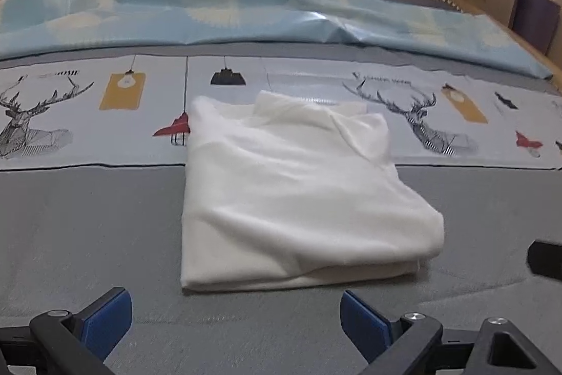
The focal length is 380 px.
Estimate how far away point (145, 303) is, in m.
0.31
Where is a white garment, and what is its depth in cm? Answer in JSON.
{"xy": [298, 198], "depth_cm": 34.8}
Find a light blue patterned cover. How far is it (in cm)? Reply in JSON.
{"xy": [33, 22], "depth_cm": 71.0}
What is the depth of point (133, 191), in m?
0.40
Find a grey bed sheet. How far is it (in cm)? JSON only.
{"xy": [11, 247], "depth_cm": 33.6}
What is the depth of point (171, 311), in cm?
30.5
